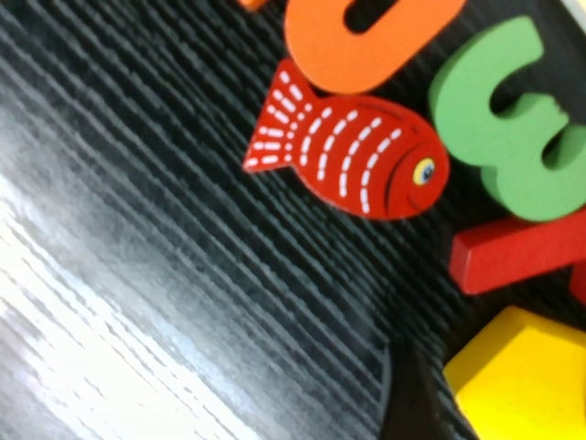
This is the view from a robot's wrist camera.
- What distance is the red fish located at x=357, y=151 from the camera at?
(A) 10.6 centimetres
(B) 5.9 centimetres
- A
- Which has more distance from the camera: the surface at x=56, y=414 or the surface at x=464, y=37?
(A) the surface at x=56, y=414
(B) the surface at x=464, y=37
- A
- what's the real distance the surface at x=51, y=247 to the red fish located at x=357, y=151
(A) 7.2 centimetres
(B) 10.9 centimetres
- A
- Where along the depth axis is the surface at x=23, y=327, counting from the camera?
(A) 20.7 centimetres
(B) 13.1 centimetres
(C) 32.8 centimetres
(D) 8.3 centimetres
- B
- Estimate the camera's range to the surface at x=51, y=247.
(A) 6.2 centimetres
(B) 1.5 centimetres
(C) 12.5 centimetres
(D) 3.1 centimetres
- C
